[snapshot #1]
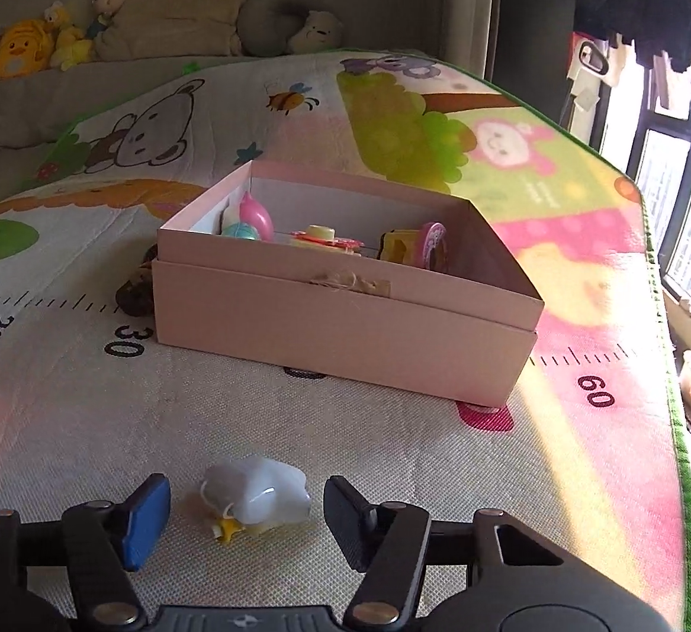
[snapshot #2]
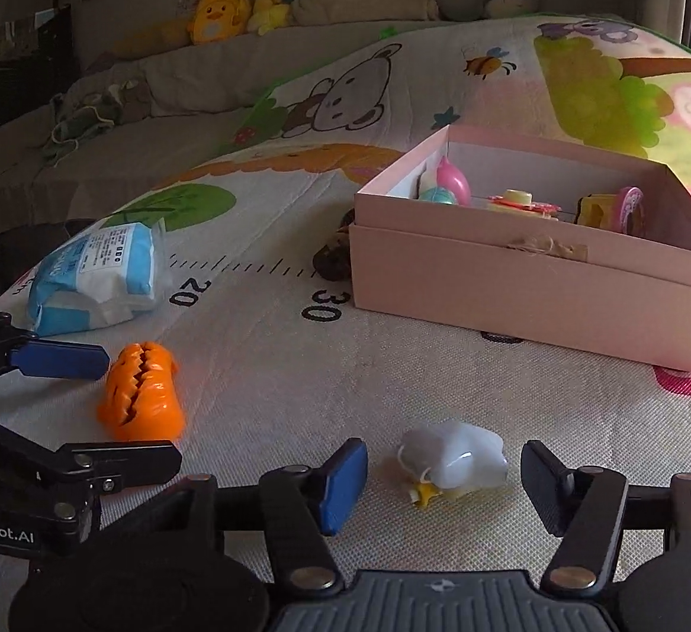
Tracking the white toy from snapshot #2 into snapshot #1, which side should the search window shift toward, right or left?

left

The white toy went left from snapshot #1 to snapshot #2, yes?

no

